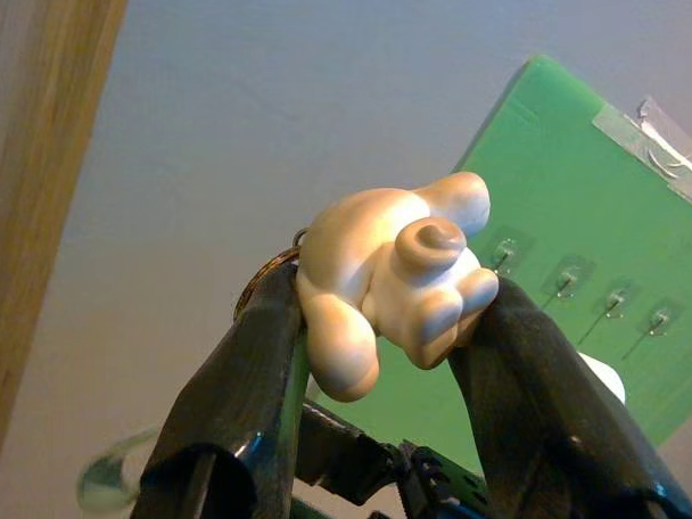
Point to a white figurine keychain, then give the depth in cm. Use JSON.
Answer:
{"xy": [389, 271], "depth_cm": 8.2}

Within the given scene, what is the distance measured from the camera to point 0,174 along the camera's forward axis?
1.384 ft

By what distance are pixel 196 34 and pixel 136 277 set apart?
0.717 feet

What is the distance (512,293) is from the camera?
3.26 inches

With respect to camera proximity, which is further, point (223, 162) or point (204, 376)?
point (223, 162)

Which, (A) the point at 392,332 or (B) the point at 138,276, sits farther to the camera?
(B) the point at 138,276

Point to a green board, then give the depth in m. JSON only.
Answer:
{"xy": [591, 209], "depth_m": 0.451}

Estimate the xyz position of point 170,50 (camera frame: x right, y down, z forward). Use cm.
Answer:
(-12.9, -15.3, 33.4)

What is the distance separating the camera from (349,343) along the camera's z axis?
7.9cm

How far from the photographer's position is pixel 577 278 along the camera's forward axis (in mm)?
489

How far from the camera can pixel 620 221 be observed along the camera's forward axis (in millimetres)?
460

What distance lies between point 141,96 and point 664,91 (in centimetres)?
44.1

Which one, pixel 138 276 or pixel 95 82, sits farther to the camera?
pixel 138 276

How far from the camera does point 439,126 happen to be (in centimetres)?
39.8

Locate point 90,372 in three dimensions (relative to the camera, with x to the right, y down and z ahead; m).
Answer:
(-0.261, 0.116, 0.468)

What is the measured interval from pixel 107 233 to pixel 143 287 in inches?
2.41

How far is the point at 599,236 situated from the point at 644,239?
5.0 centimetres

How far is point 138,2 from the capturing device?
0.316 meters

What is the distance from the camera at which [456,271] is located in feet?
0.261
